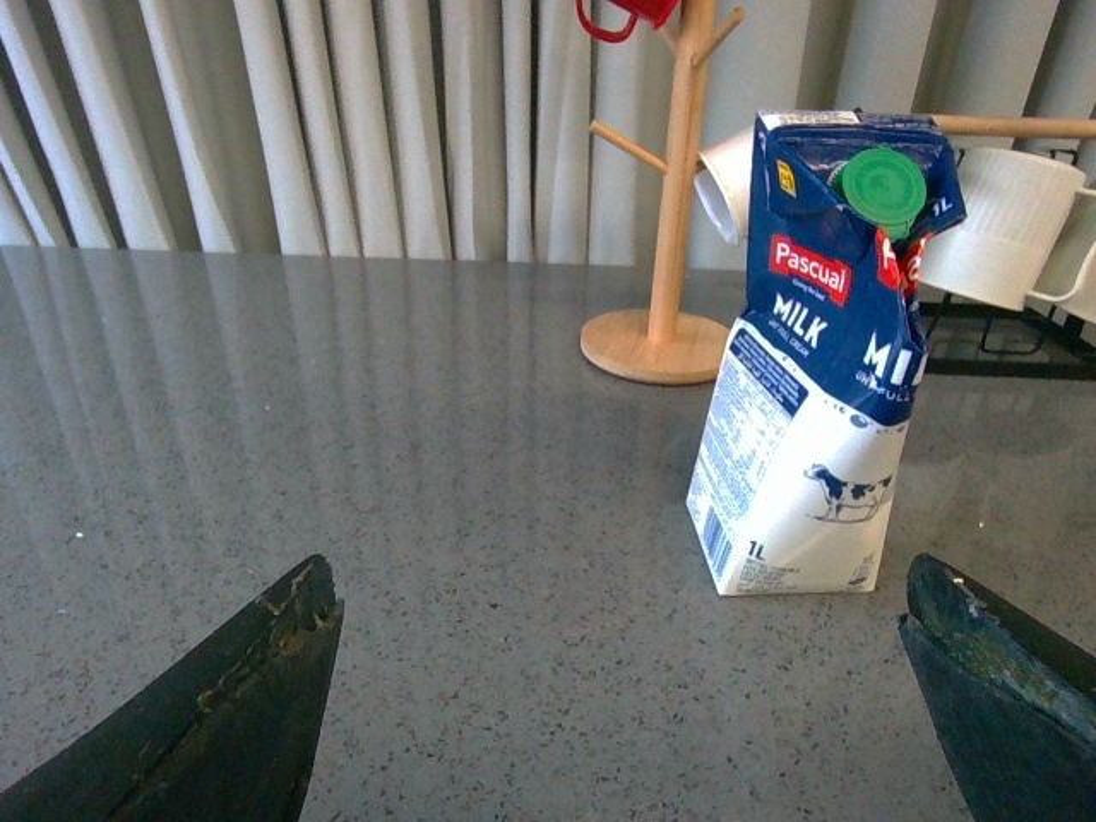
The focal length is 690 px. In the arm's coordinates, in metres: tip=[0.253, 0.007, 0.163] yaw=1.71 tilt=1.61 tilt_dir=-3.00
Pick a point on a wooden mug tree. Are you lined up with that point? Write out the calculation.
Wooden mug tree: pixel (673, 206)
Spot straight below the gripper: below the image
Error right in the image ≈ 0.081 m
Error up in the image ≈ 0.411 m
Image right, in the arm's axes = (cos(yaw), sin(yaw)) = (cos(1.71), sin(1.71)) = (-0.139, 0.990)
Image up, in the arm's axes = (-sin(yaw), cos(yaw)) = (-0.990, -0.139)
Move = error right × image right + error up × image up = 0.081 × (-0.139, 0.990) + 0.411 × (-0.990, -0.139) = (-0.418, 0.023) m
New position = tip + move = (0.253, 0.007) + (-0.418, 0.023) = (-0.165, 0.030) m
Distance to move = √((-0.418)² + 0.023²) = 0.419 m
Lined up (within 0.02 m)? 0.419 ≥ 0.02, so no
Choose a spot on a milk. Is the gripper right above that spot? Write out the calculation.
Milk: pixel (807, 386)
Spot straight below the gripper: below the image
Error right in the image ≈ 0.093 m
Error up in the image ≈ 0.158 m
Image right, in the arm's axes = (cos(yaw), sin(yaw)) = (cos(1.71), sin(1.71)) = (-0.139, 0.990)
Image up, in the arm's axes = (-sin(yaw), cos(yaw)) = (-0.990, -0.139)
Move = error right × image right + error up × image up = 0.093 × (-0.139, 0.990) + 0.158 × (-0.990, -0.139) = (-0.169, 0.070) m
New position = tip + move = (0.253, 0.007) + (-0.169, 0.070) = (0.084, 0.077) m
Distance to move = √((-0.169)² + 0.070²) = 0.183 m
Lined up (within 0.02 m)? 0.183 ≥ 0.02, so no
